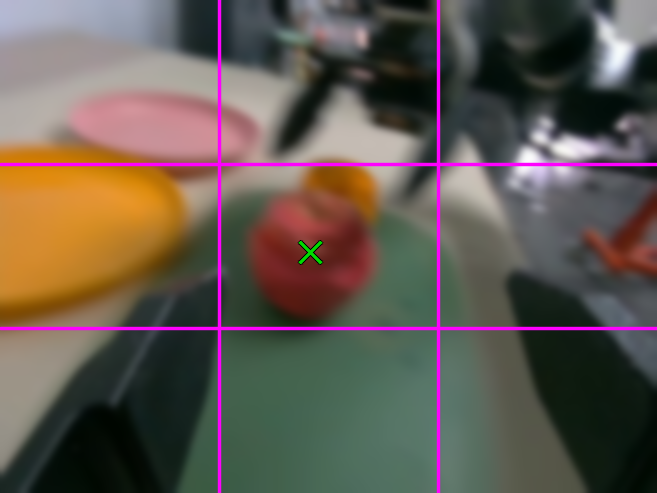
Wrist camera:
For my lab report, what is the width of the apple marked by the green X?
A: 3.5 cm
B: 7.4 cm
B
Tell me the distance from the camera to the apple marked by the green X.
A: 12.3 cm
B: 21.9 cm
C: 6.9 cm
B
